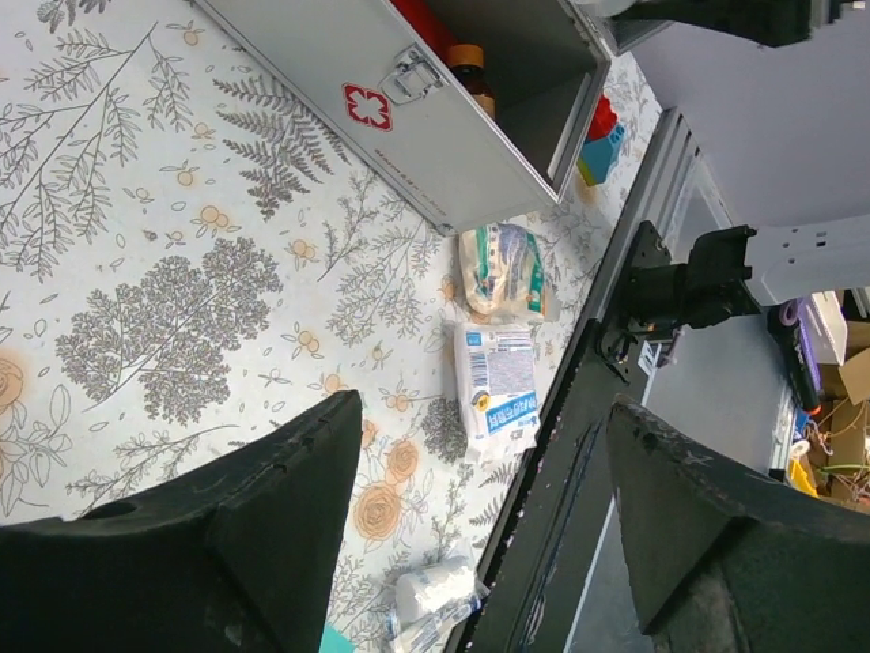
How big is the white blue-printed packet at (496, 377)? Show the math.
Actual size ≈ 11.0 cm
Edge pixels: (492, 325), (503, 458)
Size in the image = √((503 − 492)² + (458 − 325)²) = 133 px
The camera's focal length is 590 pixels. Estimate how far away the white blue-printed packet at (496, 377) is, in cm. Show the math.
Distance = focal length × actual size ÷ size in the image = 590 × 11.0 ÷ 133 = 48.8 cm
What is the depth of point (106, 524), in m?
0.066
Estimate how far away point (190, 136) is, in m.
0.348
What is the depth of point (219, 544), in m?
0.073
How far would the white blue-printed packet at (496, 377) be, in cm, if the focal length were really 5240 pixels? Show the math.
Distance = focal length × actual size ÷ size in the image = 5240 × 11.0 ÷ 133 = 433.4 cm
